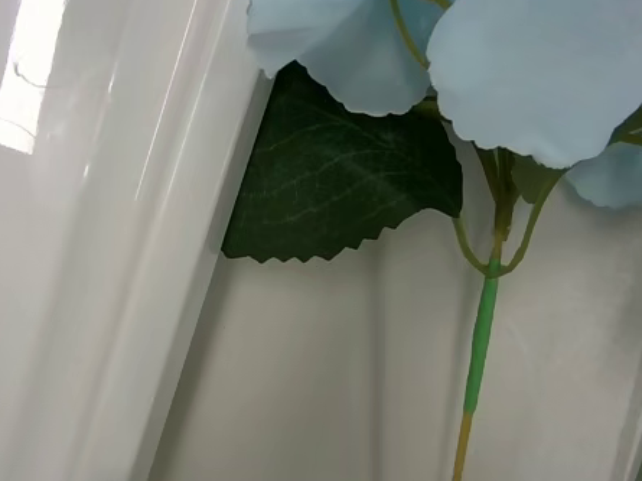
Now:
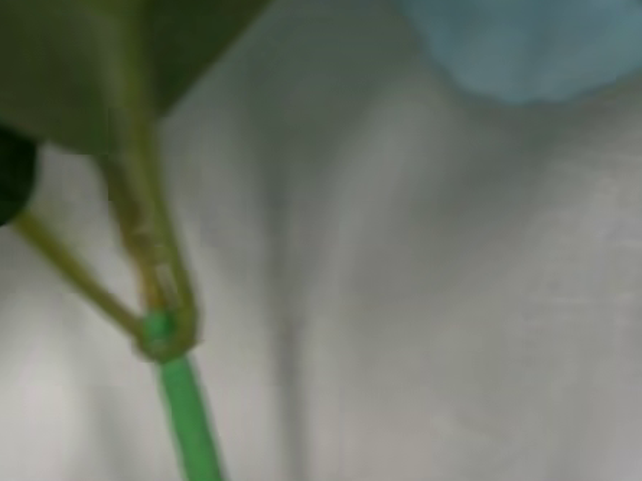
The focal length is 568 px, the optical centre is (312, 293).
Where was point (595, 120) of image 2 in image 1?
[616, 216]
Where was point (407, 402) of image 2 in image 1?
[515, 336]
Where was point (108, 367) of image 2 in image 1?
[384, 295]
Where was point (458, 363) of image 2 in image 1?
[541, 320]
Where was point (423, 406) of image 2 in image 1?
[522, 340]
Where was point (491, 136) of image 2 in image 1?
[575, 215]
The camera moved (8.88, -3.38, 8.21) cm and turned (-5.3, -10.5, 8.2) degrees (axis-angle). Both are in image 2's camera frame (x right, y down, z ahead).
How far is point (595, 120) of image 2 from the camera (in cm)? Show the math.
Same point in image 1: (616, 216)
Lens distortion: small
Without the rotation = (616, 216) rotated by (5.3, 10.5, -8.2) degrees = (754, 90)
Parallax in x = 754 − 595 = 159 px
Pixels from centre = 754 − 312 = 442 px
Depth = (focal length × move right − pixels from centre × move ahead) ÷ parallax = (568 × 8.88 − 442 × 8.21) ÷ 159 = (5043.84 − 3628.82) ÷ 159 = 1415.02 ÷ 159 = 8.9 cm
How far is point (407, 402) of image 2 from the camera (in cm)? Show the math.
Same point in image 1: (515, 336)
Lens distortion: small
Without the rotation = (515, 336) rotated by (5.3, 10.5, -8.2) degrees = (642, 245)
Parallax in x = 642 − 407 = 235 px
Pixels from centre = 642 − 312 = 330 px
Depth = (focal length × move right − pixels from centre × move ahead) ÷ parallax = (568 × 8.88 − 330 × 8.21) ÷ 235 = (5043.84 − 2709.3) ÷ 235 = 2334.54 ÷ 235 = 9.9 cm
